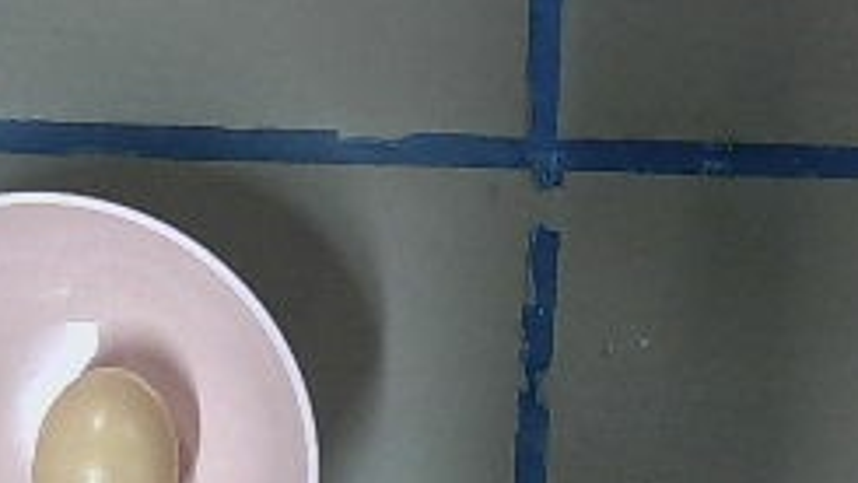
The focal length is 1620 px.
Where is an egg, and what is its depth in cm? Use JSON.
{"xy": [110, 460], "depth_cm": 47.0}
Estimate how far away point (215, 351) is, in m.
0.491
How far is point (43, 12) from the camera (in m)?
0.486
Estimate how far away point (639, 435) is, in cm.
50.6
